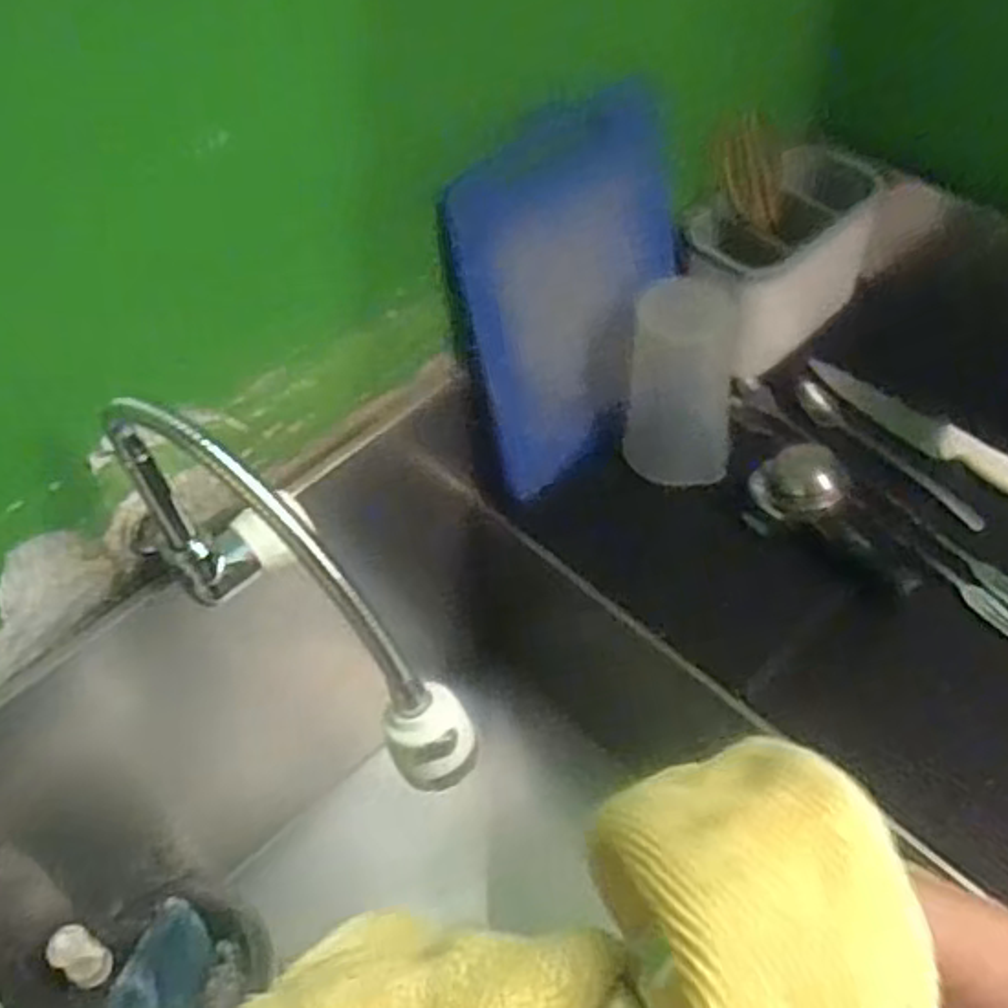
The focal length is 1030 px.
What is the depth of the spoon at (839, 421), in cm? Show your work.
Edges: (796, 383), (979, 532)
Physical size across the view ≈ 20.9 cm
Size in pixels = √((979 − 796)² + (532 − 383)²) = 236 px
Depth = focal length × physical size ÷ size in pixels = 1030 × 20.9 ÷ 236 = 91.2 cm
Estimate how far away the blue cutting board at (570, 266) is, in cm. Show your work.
Edges: (536, 112), (589, 455)
Physical size across the view ≈ 28.2 cm
Size in pixels = √((589 − 536)² + (455 − 112)²) = 347 px
Depth = focal length × physical size ÷ size in pixels = 1030 × 28.2 ÷ 347 = 83.7 cm
